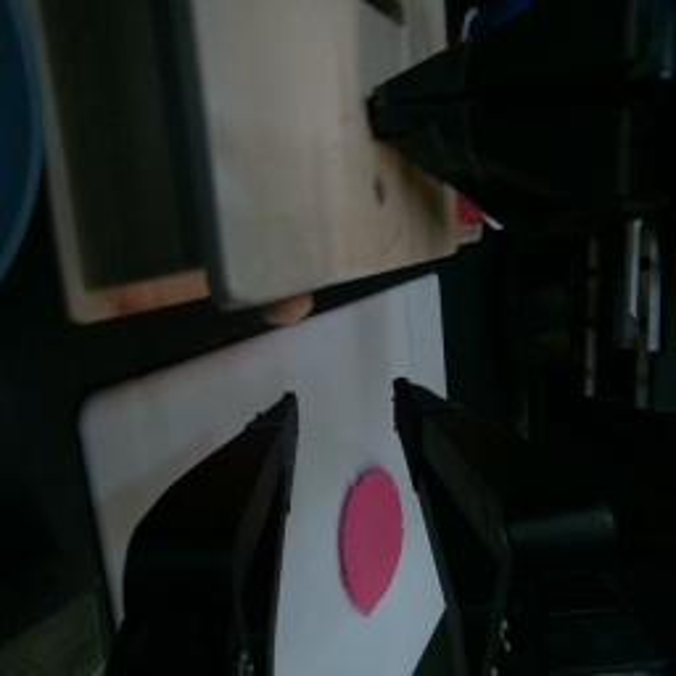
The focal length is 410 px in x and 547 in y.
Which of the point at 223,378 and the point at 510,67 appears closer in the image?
the point at 510,67

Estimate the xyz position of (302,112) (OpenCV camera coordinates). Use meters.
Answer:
(-0.011, -0.051, 0.123)

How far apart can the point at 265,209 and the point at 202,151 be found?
0.065ft

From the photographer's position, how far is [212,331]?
21.5cm

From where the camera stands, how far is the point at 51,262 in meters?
0.159

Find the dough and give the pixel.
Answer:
(373, 540)

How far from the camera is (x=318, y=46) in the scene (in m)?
0.129

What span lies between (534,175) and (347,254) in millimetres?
63

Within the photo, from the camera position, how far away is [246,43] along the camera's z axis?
107 millimetres

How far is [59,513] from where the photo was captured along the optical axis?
6.38 inches

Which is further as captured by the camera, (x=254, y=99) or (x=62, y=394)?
(x=62, y=394)

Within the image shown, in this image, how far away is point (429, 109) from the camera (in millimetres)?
139

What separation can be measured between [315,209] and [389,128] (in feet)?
0.138

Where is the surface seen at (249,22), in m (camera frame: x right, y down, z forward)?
(-0.023, -0.063, 0.108)

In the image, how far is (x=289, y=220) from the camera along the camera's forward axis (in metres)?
0.119

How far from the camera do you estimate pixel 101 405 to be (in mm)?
171

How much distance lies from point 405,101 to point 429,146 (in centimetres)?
1.4

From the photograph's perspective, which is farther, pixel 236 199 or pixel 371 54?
pixel 371 54
